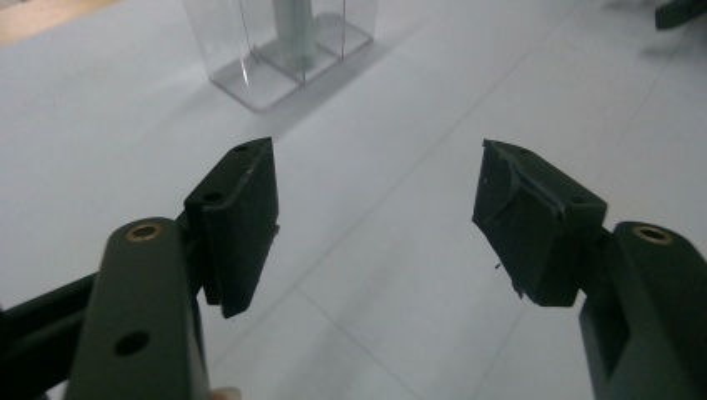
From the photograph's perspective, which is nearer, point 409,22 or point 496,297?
point 496,297

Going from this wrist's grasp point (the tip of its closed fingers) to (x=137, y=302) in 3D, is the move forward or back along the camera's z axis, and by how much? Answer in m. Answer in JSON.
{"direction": "back", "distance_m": 0.048}

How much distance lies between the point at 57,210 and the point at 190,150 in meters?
0.076

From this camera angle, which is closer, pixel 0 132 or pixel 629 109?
pixel 0 132

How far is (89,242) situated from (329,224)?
0.125 m

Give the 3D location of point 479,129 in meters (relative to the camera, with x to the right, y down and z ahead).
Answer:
(0.086, -0.049, 0.247)

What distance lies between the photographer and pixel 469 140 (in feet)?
0.789

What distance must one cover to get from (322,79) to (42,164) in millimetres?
185

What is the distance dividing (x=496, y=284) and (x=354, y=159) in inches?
4.29

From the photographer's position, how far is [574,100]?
0.883ft

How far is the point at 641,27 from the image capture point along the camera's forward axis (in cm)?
33.4

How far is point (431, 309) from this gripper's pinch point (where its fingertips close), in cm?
9.5

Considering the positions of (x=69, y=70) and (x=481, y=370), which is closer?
(x=481, y=370)

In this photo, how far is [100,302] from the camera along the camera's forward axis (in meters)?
0.060

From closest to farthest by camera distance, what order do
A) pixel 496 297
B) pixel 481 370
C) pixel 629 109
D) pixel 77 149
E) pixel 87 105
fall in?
1. pixel 481 370
2. pixel 496 297
3. pixel 77 149
4. pixel 87 105
5. pixel 629 109

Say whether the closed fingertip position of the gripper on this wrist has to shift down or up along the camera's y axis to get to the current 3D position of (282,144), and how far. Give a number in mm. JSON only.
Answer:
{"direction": "up", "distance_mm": 31}

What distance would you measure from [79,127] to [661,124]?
0.400m

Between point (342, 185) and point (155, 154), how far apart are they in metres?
0.118

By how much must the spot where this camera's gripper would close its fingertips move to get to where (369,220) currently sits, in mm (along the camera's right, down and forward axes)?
(4, 16, 95)

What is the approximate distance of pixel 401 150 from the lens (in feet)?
0.766

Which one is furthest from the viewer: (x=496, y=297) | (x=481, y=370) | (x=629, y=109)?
(x=629, y=109)

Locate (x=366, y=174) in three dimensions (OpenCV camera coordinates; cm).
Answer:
(0.8, -1.6, 22.2)

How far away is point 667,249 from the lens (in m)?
0.071

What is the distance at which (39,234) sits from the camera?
0.188 meters

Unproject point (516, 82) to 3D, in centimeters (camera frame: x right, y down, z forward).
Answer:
(12.5, -9.1, 27.8)

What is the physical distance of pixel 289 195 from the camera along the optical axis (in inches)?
8.26

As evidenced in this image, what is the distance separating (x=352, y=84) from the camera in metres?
0.269
